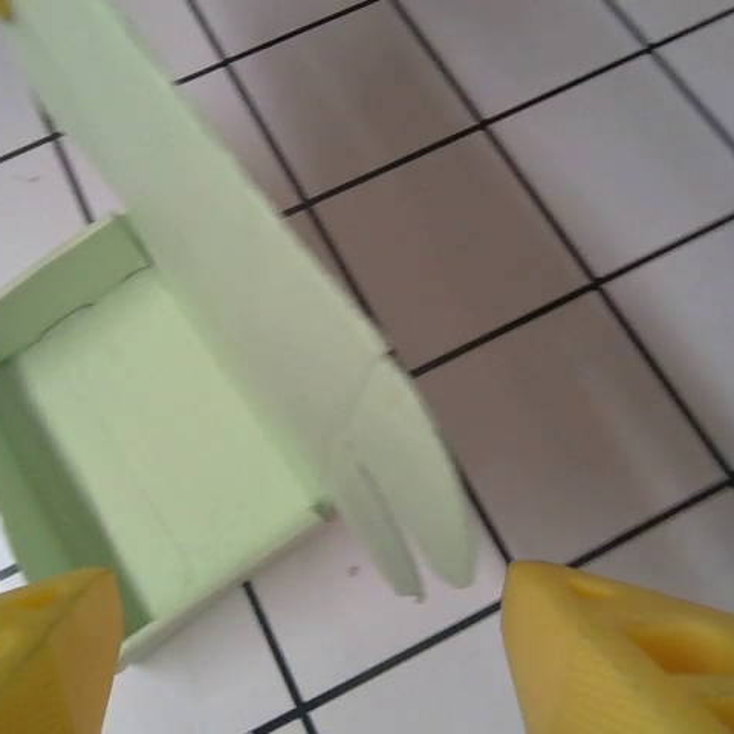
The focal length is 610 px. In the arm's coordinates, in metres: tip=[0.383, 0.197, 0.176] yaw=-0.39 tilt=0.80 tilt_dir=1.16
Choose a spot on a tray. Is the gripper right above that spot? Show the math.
Tray: at (144, 444)
Spot straight below the gripper: (301, 589)
Error right in the image: about -0.068 m
Error up in the image: about 0.061 m
Image right, in the arm's axes = (cos(yaw), sin(yaw)) = (cos(-0.39), sin(-0.39)) = (0.925, -0.380)
Image up, in the arm's axes = (-sin(yaw), cos(yaw)) = (0.380, 0.925)
Move = error right * image right + error up * image up = -0.068 * (0.925, -0.380) + 0.061 * (0.380, 0.925) = (-0.040, 0.082) m
Target = tip + move = (0.383, 0.197) + (-0.040, 0.082) = (0.343, 0.279) m
Length of the move = sqrt((-0.040)^2 + 0.082^2) = 0.091 m
Lined up (within 0.02 m)? 0.091 >= 0.02, so no
